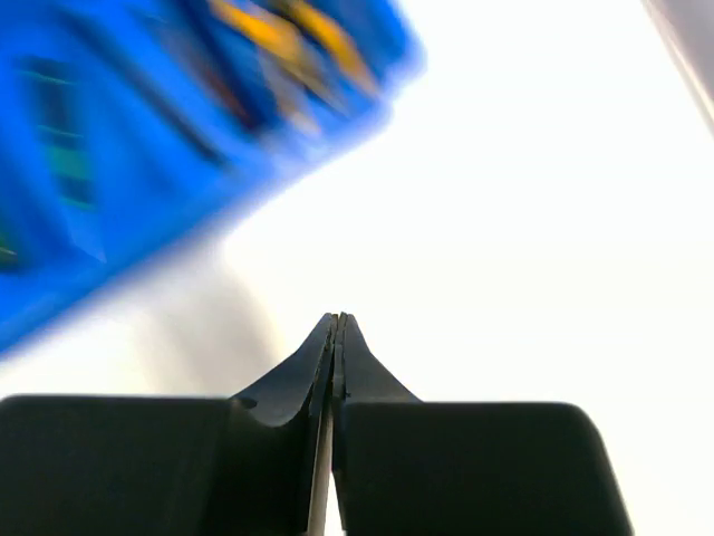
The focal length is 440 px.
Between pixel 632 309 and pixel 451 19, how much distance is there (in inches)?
10.80

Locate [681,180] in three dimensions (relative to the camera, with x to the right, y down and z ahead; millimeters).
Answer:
(270, -79, 360)

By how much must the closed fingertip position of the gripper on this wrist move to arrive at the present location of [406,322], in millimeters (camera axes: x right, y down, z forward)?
(44, 19, 184)

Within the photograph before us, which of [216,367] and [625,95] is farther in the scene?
[625,95]

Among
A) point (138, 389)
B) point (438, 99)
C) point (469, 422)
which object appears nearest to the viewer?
point (469, 422)

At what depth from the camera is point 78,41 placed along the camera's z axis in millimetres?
302

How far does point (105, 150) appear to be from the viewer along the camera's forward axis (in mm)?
305

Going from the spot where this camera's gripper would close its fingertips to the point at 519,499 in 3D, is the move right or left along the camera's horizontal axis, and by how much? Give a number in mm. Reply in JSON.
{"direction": "right", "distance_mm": 17}

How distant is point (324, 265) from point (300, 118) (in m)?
0.106

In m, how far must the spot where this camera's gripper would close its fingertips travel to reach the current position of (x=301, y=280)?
0.179

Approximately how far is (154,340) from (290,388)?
0.867 ft

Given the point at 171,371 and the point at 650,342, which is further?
the point at 650,342

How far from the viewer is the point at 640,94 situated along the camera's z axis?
0.356m

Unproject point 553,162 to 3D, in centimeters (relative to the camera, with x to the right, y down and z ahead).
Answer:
(15.7, -9.0, 34.8)

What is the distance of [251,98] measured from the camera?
311 mm

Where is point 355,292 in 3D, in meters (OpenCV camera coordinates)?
(-0.002, 0.013, 0.329)

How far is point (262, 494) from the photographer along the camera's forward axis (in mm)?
55

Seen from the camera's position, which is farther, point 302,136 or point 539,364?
point 539,364

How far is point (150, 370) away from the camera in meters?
0.312

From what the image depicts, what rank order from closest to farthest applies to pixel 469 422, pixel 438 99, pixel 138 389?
pixel 469 422
pixel 138 389
pixel 438 99

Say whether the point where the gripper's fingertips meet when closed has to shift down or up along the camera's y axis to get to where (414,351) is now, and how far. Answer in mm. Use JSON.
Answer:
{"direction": "down", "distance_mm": 42}

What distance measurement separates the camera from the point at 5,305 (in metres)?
0.295

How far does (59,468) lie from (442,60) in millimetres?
366

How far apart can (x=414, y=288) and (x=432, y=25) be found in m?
0.205

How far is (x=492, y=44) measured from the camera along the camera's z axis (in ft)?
1.121

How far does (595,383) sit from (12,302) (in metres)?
0.438

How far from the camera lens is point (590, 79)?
35.1cm
